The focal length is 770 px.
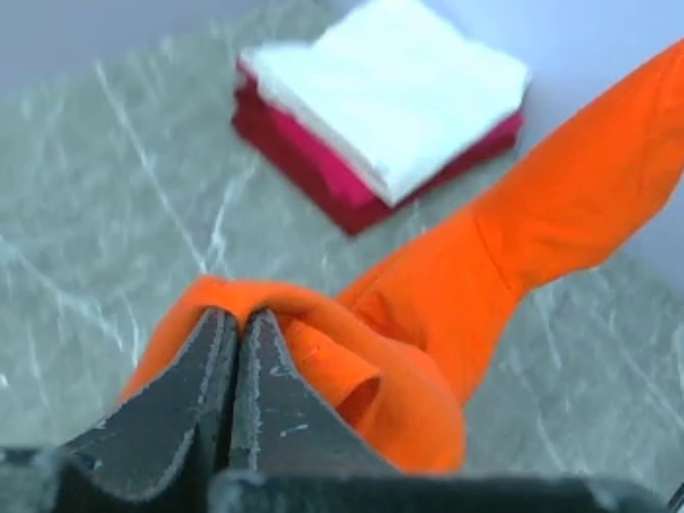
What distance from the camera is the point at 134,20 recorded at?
0.825 meters

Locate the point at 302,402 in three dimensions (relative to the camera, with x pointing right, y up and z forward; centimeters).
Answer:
(-0.5, -1.8, 9.6)

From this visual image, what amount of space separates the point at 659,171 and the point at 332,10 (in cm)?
74.3

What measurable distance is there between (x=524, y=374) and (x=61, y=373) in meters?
0.407

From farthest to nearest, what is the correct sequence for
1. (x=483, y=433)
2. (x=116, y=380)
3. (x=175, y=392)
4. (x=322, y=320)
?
(x=483, y=433)
(x=116, y=380)
(x=322, y=320)
(x=175, y=392)

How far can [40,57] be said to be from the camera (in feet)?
2.512

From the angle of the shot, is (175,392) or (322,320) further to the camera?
(322,320)

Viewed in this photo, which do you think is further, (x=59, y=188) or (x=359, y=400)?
(x=59, y=188)

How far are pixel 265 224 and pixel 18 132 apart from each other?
0.862ft

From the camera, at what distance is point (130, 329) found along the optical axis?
25.06 inches

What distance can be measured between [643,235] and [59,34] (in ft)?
2.188

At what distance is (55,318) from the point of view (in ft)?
2.046

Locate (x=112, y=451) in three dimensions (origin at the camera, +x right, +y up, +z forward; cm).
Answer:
(-2.4, -2.0, 7.8)

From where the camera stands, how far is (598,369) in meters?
0.748

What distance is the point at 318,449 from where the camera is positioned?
0.267 ft

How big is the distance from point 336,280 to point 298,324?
579 millimetres

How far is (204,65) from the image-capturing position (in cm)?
86.8

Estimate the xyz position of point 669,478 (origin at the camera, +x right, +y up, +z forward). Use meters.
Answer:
(0.283, -0.193, 0.696)

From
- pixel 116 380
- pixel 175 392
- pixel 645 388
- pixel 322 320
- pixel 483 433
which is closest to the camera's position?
pixel 175 392

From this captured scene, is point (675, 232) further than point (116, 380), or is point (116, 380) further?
point (675, 232)

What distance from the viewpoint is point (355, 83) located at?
0.803 metres

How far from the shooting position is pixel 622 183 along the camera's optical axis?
332 mm

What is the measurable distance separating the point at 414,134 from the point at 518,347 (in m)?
0.230
